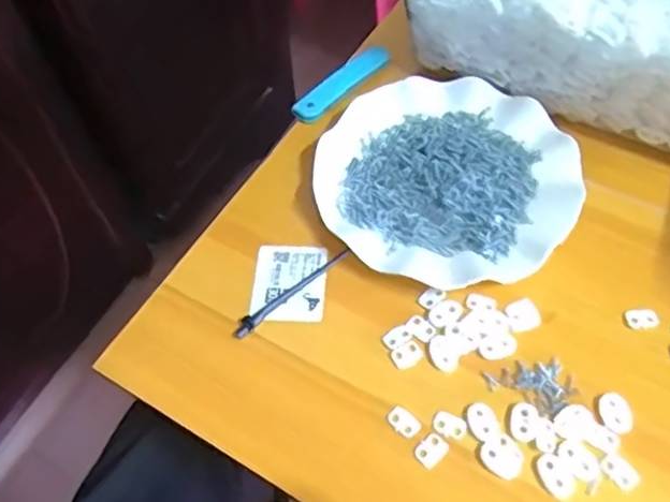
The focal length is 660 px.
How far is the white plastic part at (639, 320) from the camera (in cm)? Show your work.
Edge pixels: (623, 320), (659, 318)
True size ≈ 2.3 cm
Size in the image = sqrt((659 - 623)^2 + (320 - 318)^2) = 36 px
Depth = focal length * true size / size in the image = 660 * 2.3 / 36 = 42.2 cm
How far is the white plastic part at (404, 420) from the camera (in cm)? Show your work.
Edge pixels: (390, 410), (415, 434)
True size ≈ 2.1 cm
Size in the image = sqrt((415 - 390)^2 + (434 - 410)^2) = 35 px
Depth = focal length * true size / size in the image = 660 * 2.1 / 35 = 39.6 cm
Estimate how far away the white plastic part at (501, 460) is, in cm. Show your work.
Edge pixels: (483, 440), (519, 475)
True size ≈ 2.9 cm
Size in the image = sqrt((519 - 483)^2 + (475 - 440)^2) = 50 px
Depth = focal length * true size / size in the image = 660 * 2.9 / 50 = 38.3 cm
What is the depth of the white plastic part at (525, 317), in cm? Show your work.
Edge pixels: (509, 324), (540, 313)
True size ≈ 2.1 cm
Size in the image = sqrt((540 - 509)^2 + (324 - 313)^2) = 33 px
Depth = focal length * true size / size in the image = 660 * 2.1 / 33 = 42.0 cm
